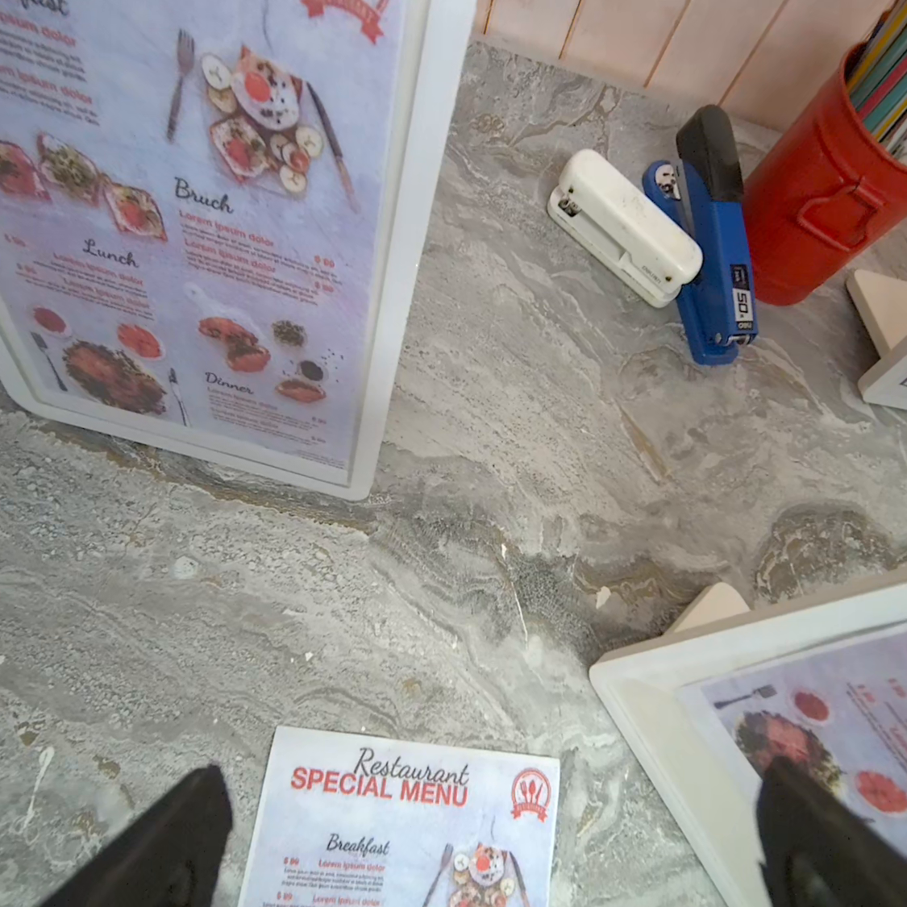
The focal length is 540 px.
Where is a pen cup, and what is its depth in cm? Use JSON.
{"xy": [829, 192], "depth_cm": 31.4}
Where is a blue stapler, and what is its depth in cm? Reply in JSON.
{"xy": [694, 192], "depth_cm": 35.3}
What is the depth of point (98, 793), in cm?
22.4
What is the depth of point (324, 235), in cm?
16.7
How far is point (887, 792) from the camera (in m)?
0.187
